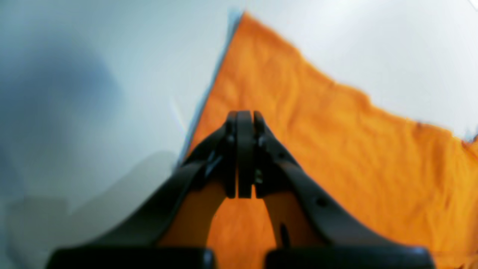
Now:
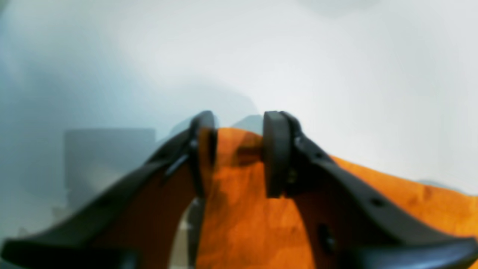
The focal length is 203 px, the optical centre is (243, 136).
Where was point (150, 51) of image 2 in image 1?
out of view
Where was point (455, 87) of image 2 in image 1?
[362, 44]
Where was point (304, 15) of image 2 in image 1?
out of view
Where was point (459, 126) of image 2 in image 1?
[364, 62]
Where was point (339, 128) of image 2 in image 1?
[307, 42]
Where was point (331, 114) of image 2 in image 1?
[303, 35]
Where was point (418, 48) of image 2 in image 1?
[344, 22]
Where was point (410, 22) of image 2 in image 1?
[341, 11]
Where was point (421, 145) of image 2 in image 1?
[345, 65]
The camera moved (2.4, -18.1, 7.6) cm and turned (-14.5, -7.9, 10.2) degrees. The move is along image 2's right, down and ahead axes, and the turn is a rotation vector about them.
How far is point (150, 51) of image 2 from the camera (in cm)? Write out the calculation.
Match in image 1: out of view, so can't triangulate
Depth ≈ 10.7 cm
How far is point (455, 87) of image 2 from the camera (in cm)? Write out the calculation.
Match in image 1: (362, 44)
Lens distortion: too large to triangulate
Depth ≈ 12.9 cm
